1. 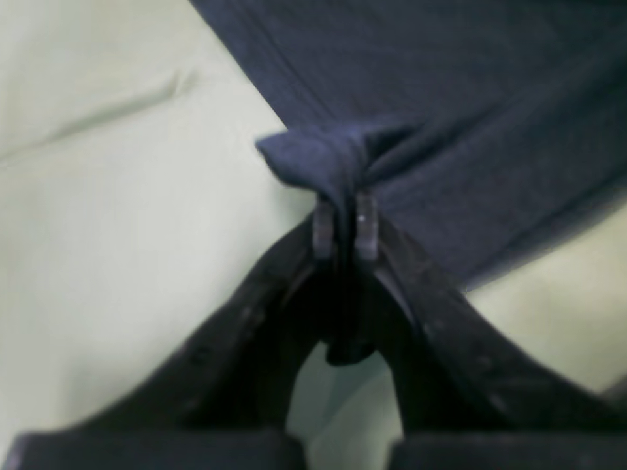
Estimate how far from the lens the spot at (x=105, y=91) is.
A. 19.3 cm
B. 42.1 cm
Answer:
A
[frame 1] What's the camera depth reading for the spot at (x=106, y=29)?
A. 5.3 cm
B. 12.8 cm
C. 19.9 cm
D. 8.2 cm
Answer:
C
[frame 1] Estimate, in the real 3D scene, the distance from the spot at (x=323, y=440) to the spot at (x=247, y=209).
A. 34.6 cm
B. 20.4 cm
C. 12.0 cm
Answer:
C
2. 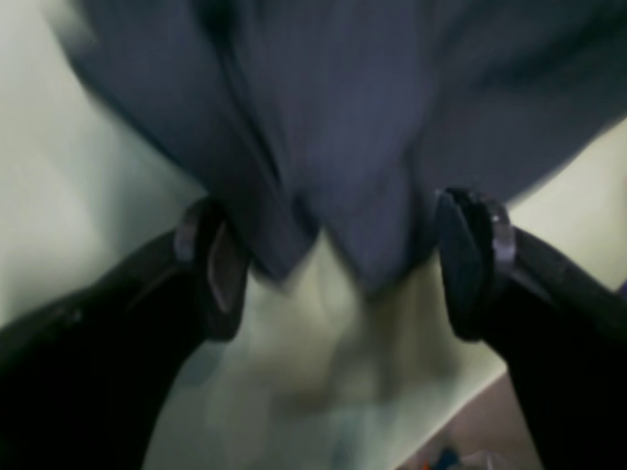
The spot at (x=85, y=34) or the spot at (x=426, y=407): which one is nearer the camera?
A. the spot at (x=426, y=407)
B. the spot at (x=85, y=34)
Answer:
B
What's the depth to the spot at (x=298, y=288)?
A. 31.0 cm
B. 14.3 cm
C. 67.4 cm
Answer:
B
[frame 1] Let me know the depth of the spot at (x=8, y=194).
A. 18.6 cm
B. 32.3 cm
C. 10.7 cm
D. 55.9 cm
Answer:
A
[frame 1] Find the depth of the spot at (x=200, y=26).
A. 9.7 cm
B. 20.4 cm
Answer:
B
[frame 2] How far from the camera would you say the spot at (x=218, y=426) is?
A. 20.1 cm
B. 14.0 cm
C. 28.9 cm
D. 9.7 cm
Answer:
B
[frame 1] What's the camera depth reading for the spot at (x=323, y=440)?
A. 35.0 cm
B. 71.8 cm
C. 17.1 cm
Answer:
C
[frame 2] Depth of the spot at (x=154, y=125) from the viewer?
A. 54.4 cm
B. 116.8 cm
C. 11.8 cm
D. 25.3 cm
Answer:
C
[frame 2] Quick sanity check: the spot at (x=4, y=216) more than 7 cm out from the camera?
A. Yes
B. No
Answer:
A
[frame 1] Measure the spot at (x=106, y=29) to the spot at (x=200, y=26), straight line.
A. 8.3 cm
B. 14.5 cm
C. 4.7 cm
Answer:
C
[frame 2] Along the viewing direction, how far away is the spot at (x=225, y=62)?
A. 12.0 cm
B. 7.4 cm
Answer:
A
